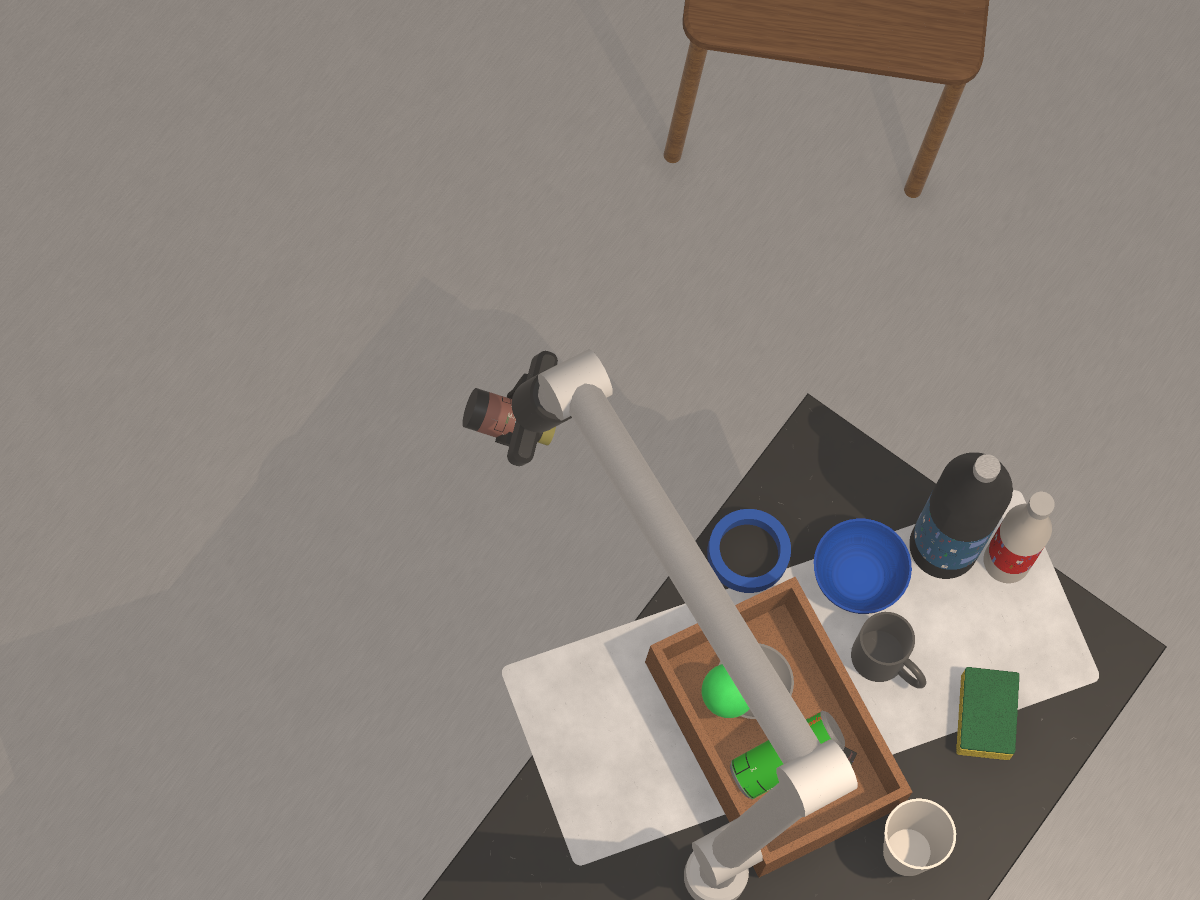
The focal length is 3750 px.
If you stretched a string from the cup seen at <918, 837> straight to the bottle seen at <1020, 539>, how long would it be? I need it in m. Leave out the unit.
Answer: 0.38
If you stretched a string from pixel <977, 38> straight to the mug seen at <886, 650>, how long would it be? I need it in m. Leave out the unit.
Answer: 1.19
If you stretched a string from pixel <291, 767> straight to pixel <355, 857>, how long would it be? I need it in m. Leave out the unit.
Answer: 0.16
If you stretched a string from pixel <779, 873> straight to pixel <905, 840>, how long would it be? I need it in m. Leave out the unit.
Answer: 0.16
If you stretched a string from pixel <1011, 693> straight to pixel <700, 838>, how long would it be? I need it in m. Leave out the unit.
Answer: 0.46
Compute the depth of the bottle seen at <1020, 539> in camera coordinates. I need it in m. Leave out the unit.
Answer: 4.52
